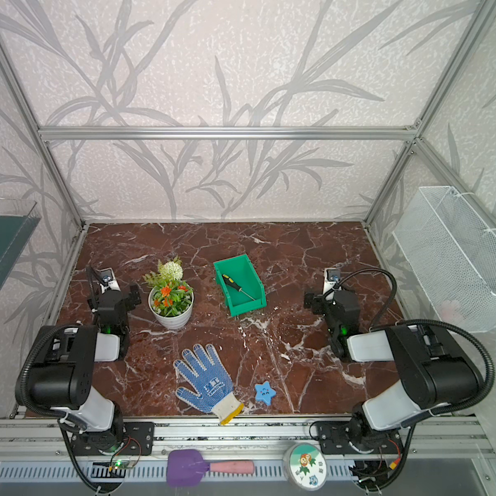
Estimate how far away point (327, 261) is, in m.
1.116
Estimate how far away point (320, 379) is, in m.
0.846
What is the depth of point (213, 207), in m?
1.230
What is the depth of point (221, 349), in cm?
90.1
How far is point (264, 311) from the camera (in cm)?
98.5
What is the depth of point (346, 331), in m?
0.752
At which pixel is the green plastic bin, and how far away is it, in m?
(239, 282), 1.053 m
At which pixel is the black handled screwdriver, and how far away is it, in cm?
(230, 281), 103.0 cm
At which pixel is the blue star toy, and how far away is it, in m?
(265, 392), 0.811 m
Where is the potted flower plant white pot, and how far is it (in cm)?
(170, 299), 82.4 cm
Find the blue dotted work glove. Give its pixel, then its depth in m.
(215, 394), 0.818 m
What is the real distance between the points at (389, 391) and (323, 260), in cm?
59.1
